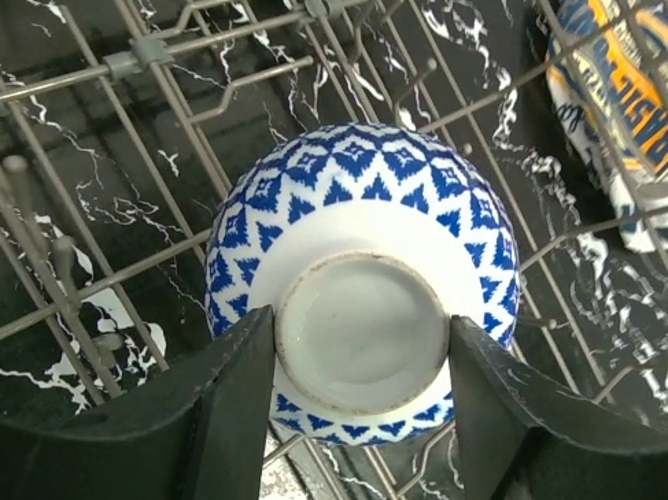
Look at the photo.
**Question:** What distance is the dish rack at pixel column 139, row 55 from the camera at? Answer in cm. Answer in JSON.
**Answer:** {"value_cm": 24.7}

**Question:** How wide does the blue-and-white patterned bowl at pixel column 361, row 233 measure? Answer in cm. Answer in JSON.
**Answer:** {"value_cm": 9.7}

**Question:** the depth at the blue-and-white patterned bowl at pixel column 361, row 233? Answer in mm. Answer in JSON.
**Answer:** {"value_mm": 147}

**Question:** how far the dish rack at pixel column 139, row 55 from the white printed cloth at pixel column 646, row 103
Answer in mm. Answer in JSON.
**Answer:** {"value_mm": 393}

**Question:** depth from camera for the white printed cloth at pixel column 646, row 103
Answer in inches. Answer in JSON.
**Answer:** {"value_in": 17.5}

